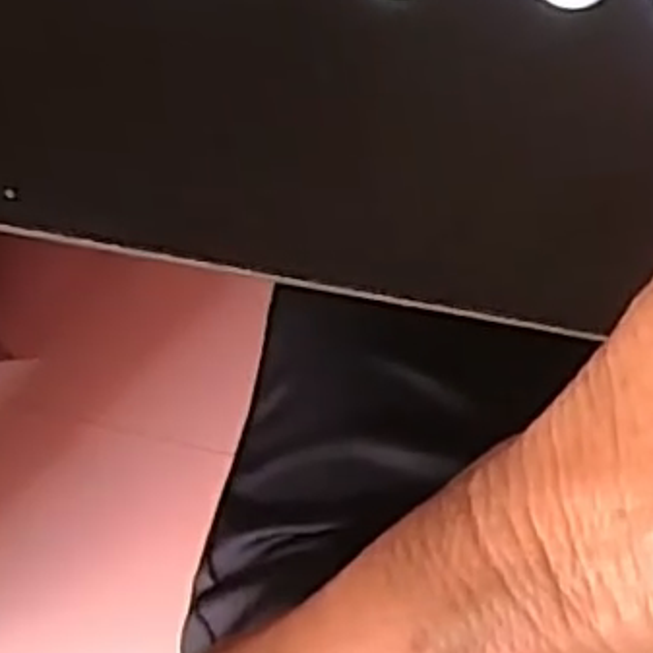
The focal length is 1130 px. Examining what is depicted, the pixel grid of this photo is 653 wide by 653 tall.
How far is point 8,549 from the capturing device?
3.670ft

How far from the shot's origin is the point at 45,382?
0.94 m

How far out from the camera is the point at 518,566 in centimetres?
14.7

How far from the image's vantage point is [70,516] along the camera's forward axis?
1132 millimetres

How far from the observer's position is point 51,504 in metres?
1.11

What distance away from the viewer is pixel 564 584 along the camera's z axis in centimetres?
14.3

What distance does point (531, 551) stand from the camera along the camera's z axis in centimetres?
14.7

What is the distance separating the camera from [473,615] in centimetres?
14.8
